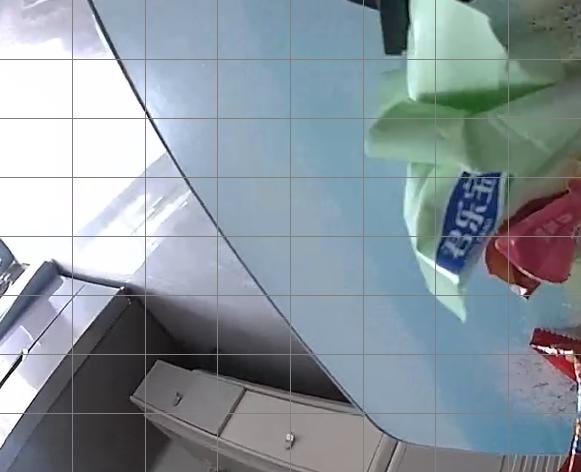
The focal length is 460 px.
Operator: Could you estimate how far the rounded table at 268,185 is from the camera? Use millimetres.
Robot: 228
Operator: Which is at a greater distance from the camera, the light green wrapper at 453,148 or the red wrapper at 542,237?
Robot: red wrapper
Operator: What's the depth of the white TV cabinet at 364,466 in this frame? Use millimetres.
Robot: 1098
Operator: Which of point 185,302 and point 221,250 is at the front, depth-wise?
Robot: point 221,250
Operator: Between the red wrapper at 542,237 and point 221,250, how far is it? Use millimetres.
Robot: 1156
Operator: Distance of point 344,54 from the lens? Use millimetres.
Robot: 157
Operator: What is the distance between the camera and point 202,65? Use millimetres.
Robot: 198
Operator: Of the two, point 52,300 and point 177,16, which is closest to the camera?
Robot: point 177,16
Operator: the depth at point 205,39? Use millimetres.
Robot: 187
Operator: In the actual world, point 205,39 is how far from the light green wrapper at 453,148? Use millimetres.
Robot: 136
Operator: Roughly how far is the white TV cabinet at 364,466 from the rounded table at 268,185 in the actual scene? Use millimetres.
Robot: 1097
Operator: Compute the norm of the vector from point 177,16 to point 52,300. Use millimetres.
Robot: 2398
